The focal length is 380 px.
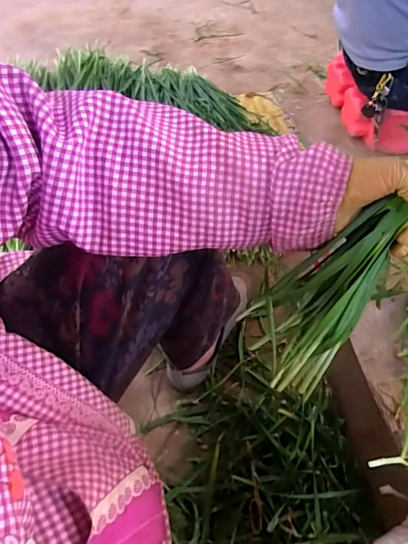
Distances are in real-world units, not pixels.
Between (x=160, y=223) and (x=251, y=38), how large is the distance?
53.57 inches

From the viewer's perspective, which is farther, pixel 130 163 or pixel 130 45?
pixel 130 45

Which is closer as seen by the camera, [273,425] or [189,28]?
[273,425]

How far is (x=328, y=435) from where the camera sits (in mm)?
617

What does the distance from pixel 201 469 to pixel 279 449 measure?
0.126 m

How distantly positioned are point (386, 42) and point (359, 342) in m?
0.681

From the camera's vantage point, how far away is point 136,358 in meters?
0.429

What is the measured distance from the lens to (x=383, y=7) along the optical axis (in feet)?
2.256

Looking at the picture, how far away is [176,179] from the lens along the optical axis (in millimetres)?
281

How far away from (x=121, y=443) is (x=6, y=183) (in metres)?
0.252

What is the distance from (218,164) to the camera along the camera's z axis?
28.1cm

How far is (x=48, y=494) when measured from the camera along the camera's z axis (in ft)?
1.055

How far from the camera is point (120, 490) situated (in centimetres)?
33.3

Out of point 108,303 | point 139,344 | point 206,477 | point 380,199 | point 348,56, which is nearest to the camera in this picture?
point 380,199

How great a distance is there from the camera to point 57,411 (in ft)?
1.207

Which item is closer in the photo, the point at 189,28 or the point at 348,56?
the point at 348,56

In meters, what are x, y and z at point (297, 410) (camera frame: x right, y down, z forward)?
(0.160, 0.224, 0.653)

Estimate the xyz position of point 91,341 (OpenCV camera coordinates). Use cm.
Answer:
(-9.5, 5.8, 37.7)

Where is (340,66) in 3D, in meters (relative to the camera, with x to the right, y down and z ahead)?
(0.396, -0.600, 0.993)

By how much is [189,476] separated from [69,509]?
0.375 meters

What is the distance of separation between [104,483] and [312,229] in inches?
9.72

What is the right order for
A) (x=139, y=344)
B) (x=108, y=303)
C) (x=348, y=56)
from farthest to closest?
(x=348, y=56)
(x=139, y=344)
(x=108, y=303)

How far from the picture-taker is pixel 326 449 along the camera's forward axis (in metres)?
0.623
